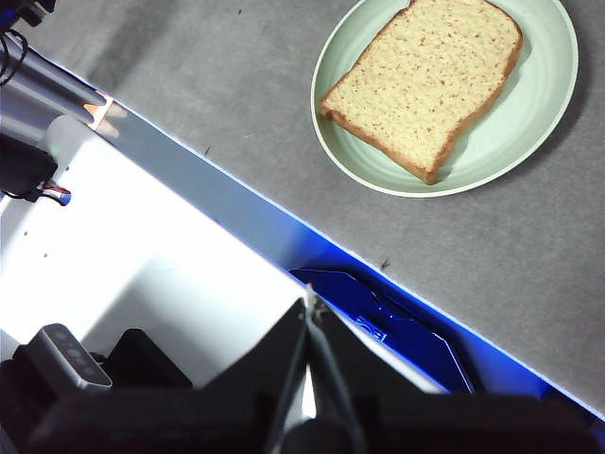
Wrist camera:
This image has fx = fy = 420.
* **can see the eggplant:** No.
